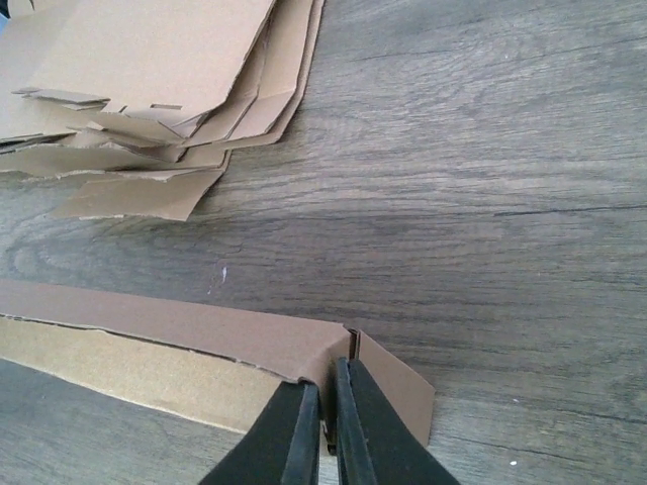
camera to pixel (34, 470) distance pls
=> Approximately 29.8 cm
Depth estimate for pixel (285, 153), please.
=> Approximately 31.3 cm
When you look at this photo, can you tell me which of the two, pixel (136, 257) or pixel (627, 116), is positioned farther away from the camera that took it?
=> Pixel (136, 257)
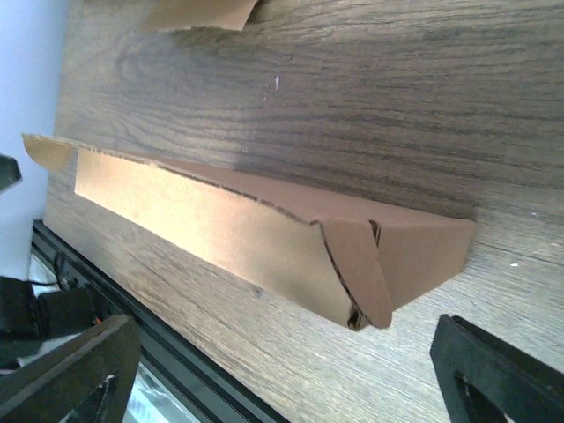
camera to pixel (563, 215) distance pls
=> Approximately 16.7 cm
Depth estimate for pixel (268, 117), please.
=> Approximately 28.9 cm
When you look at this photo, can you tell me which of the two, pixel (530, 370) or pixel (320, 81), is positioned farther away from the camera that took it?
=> Pixel (320, 81)
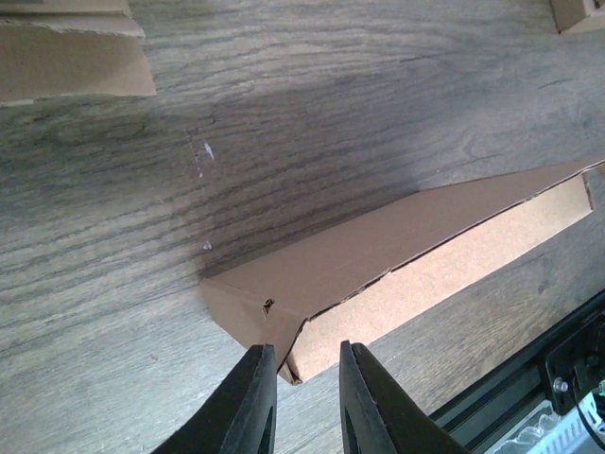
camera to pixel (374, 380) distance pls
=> Approximately 7.1 cm
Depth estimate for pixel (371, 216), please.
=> Approximately 27.5 cm
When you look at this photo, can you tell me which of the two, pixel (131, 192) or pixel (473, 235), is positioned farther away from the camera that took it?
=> Pixel (131, 192)
